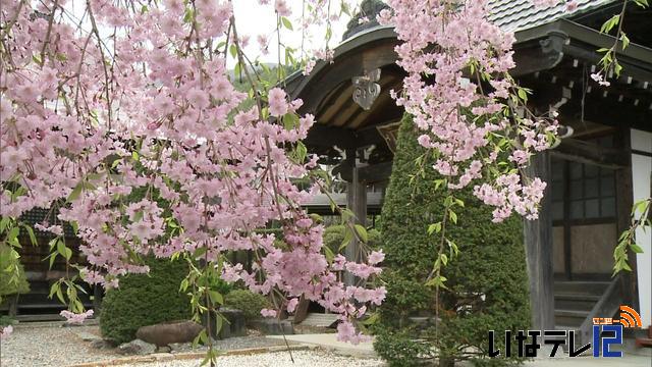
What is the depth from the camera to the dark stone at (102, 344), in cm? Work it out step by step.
Edge pixels: (91, 344), (111, 344)
True size across the view ≈ 24.8 cm
Apparent size = 111 - 91 = 20 px
Focal length ≈ 610 px
Distance = focal length · true size / apparent size = 610 · 24.8 / 20 = 756.4 cm
